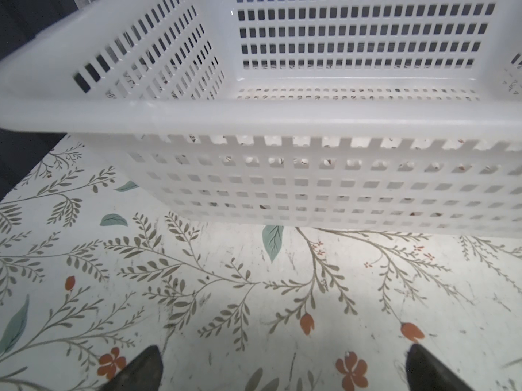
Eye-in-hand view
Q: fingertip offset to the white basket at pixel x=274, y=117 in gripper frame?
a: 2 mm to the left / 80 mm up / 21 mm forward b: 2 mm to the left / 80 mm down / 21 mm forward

a

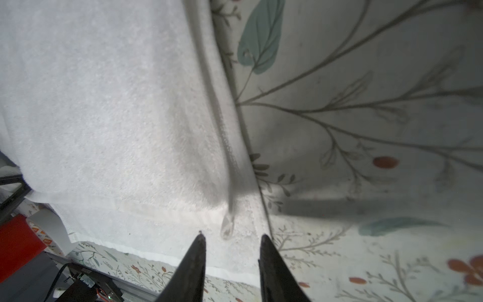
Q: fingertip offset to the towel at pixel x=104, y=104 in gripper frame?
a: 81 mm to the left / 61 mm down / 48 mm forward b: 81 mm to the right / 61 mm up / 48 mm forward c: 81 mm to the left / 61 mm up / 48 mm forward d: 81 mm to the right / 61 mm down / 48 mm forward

c

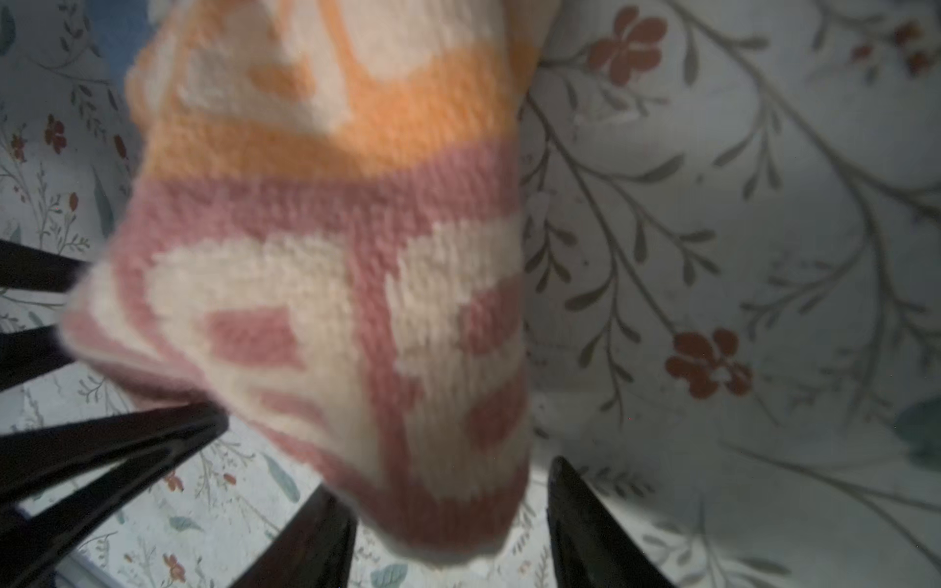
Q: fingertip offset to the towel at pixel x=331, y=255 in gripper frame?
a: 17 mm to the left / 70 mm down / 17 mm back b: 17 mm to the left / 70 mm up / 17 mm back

b

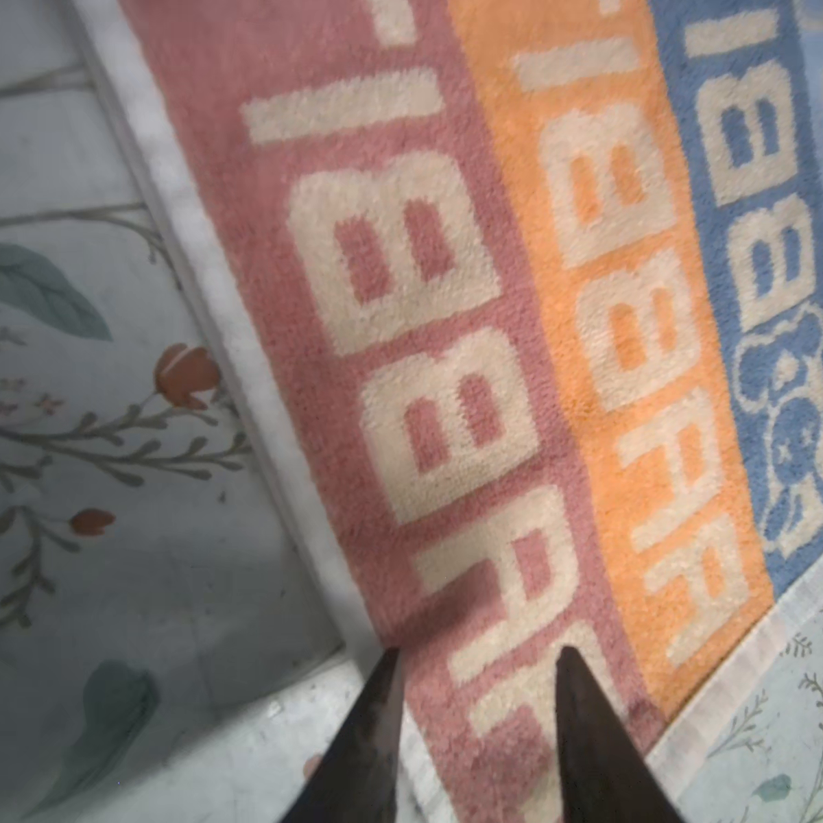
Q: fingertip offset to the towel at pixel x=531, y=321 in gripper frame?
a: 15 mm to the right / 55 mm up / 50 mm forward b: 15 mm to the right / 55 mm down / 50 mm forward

a

